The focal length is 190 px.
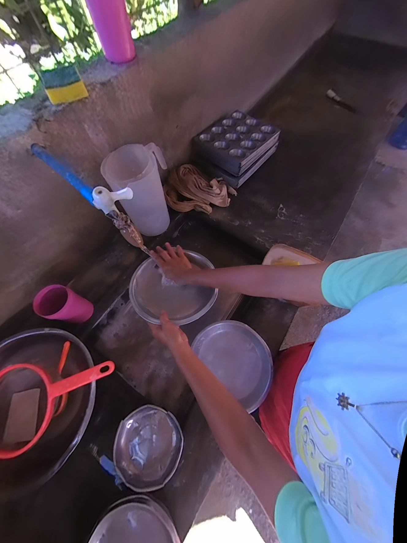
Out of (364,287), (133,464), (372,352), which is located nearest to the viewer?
(372,352)

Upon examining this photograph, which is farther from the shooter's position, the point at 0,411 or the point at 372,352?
the point at 0,411

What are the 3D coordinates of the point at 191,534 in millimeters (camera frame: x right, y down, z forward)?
(-67, 1426, 1015)

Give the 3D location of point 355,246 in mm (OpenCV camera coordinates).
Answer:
(1256, -206, 1539)

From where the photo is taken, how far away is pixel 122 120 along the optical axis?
0.515m

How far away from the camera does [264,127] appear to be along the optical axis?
32.65 inches

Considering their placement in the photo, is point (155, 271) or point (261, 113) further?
point (261, 113)

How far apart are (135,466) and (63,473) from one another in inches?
6.79

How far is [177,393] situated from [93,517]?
0.974 feet

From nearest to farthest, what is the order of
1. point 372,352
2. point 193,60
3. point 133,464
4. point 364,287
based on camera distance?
point 372,352 < point 364,287 < point 133,464 < point 193,60

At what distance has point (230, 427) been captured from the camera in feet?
1.061

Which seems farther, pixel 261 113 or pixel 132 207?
pixel 261 113

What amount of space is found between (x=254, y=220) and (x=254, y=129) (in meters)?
0.443

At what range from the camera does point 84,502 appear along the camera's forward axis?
442mm

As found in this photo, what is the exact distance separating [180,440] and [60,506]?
0.299m

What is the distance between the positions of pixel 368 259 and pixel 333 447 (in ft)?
0.730

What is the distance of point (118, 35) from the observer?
42.8cm

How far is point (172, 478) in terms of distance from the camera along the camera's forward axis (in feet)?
1.480

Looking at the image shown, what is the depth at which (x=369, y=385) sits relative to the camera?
19.4 cm

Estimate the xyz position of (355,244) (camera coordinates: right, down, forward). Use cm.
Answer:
(125.1, -22.6, 154.2)

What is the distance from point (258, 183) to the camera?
33.04 inches

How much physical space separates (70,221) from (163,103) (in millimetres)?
467

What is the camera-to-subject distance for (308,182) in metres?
0.855
